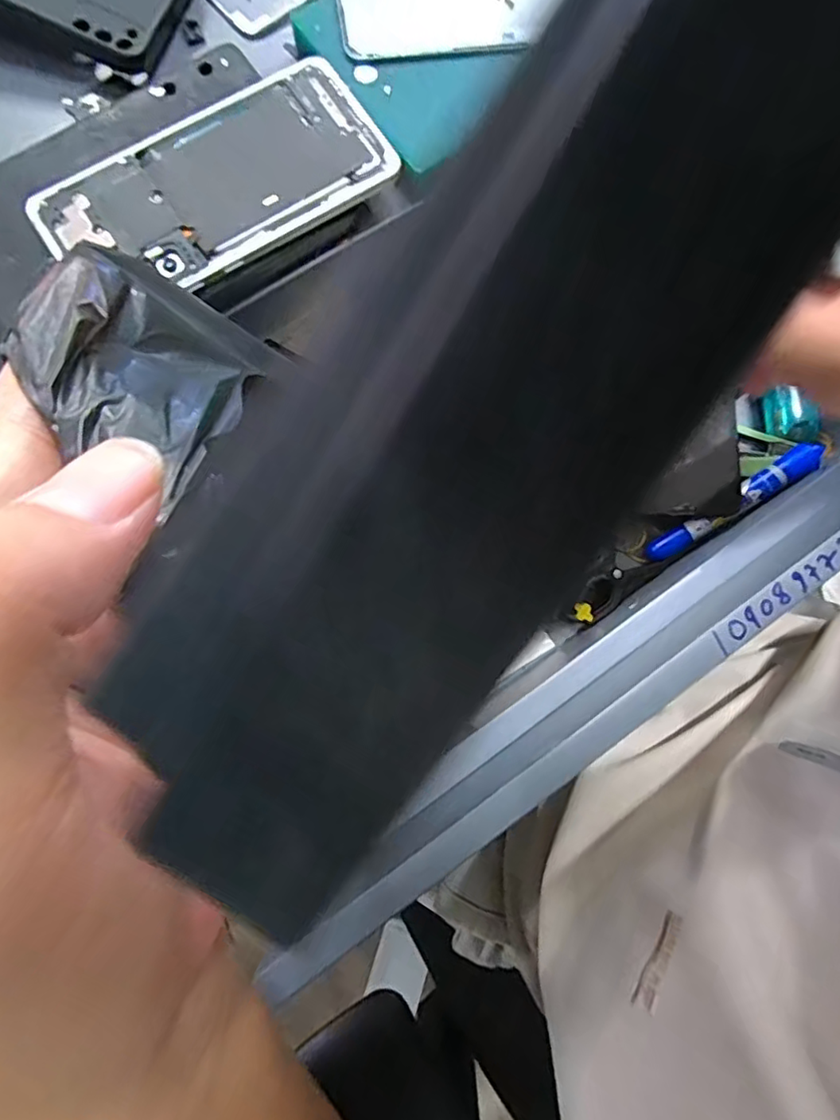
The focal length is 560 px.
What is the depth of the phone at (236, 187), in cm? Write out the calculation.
Opposite edges: (56, 260), (362, 109)
Real size across the line of sight ≈ 15.3 cm
Size in pixels = √((362 - 56)² + (260 - 109)²) = 341 px
Distance from the camera = focal length × real size / size in pixels = 560 × 15.3 / 341 = 25.1 cm
